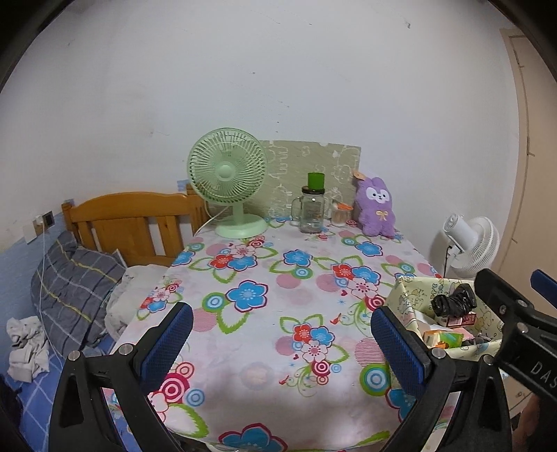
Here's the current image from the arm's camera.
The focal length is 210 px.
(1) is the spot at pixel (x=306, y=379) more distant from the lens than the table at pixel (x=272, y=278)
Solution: no
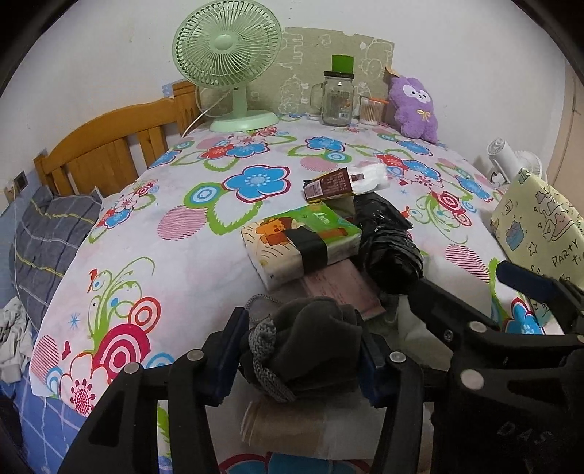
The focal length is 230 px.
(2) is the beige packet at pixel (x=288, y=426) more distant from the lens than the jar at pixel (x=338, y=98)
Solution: no
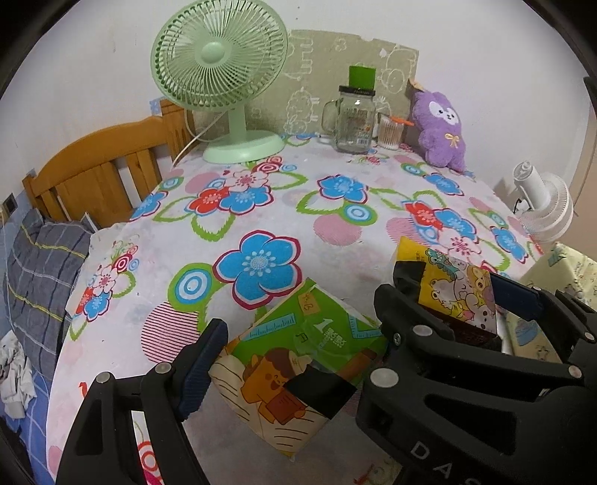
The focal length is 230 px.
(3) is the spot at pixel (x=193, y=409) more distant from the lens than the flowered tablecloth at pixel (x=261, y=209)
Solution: no
